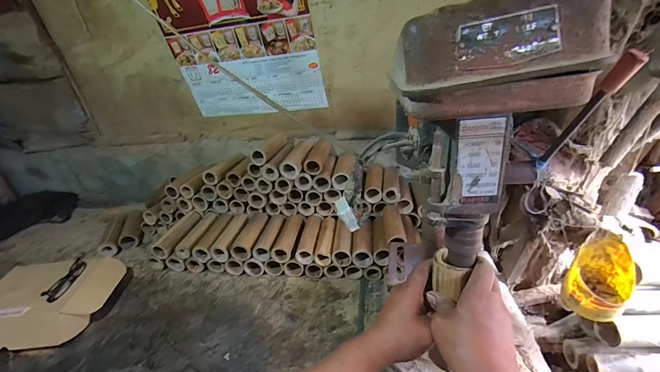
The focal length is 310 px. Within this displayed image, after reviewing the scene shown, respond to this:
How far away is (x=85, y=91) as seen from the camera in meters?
1.127

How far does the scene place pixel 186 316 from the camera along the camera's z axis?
77.6cm

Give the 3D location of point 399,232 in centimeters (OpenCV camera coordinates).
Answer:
(17.7, 11.9, 78.7)

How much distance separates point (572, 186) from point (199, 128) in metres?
1.162

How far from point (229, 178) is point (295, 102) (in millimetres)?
324

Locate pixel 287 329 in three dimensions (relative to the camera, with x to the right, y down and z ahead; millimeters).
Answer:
(-98, 330, 716)

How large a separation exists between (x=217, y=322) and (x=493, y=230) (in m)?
0.777

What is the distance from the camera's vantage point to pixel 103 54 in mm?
1037

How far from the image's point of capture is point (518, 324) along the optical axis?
65.5cm

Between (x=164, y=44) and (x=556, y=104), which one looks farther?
(x=164, y=44)

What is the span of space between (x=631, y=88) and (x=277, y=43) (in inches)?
32.38

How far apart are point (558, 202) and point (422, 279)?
0.388 meters

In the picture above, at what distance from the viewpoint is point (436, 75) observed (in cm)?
24.0

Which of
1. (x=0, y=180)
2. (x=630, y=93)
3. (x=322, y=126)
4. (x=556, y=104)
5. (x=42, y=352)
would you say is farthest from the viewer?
(x=0, y=180)

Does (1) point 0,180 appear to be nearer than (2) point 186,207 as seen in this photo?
No

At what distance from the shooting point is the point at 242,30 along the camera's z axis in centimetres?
87.8

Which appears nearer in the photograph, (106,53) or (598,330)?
(598,330)

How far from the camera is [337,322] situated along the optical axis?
0.725 meters

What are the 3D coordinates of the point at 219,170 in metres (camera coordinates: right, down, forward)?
(-0.357, -0.050, 1.003)

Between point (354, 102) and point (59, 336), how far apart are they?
97.6 centimetres

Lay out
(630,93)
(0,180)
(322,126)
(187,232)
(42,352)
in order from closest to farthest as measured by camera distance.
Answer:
(630,93), (42,352), (187,232), (322,126), (0,180)

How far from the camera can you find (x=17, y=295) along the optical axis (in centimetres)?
86.8

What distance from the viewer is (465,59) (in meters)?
0.233
